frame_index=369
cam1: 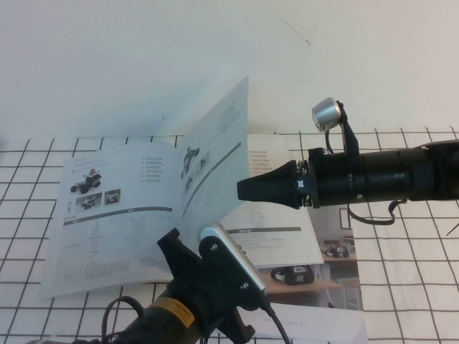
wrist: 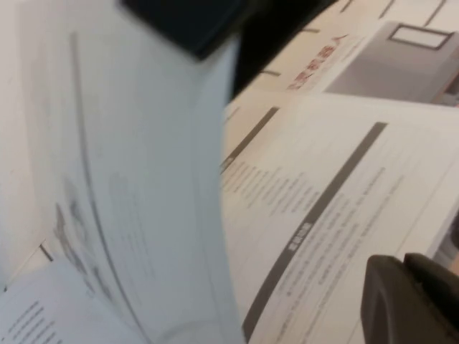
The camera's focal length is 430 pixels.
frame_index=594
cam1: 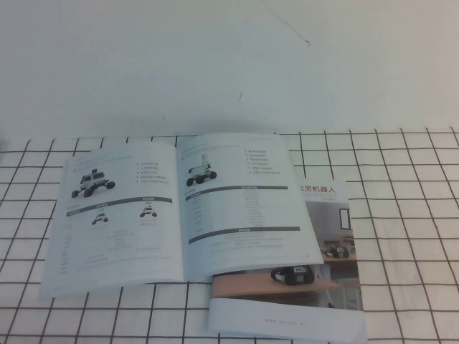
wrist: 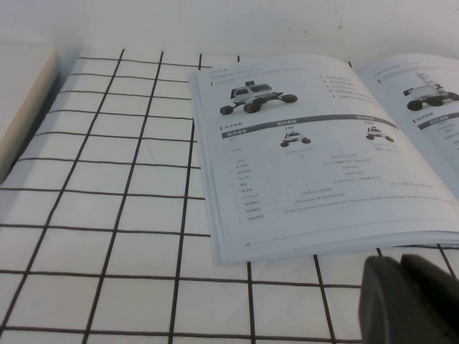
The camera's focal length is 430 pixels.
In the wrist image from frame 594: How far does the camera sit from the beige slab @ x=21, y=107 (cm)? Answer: 42.0 cm
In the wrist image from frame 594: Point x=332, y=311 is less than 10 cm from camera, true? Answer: No
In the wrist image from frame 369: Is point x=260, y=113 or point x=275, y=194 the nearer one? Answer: Point x=275, y=194
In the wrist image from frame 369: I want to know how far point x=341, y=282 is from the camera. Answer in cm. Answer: 22.0 cm
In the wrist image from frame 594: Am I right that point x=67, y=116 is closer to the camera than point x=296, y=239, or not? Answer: No
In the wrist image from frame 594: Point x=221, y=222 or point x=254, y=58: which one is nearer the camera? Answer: Point x=221, y=222
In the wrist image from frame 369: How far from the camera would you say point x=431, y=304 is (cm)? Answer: 8.6 cm
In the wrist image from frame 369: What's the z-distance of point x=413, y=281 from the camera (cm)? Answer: 9.4 cm
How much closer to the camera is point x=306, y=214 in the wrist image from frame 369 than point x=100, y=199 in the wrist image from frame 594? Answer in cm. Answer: 7.7 cm
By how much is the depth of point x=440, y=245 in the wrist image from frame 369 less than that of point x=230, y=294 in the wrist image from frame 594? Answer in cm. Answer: 6.2 cm
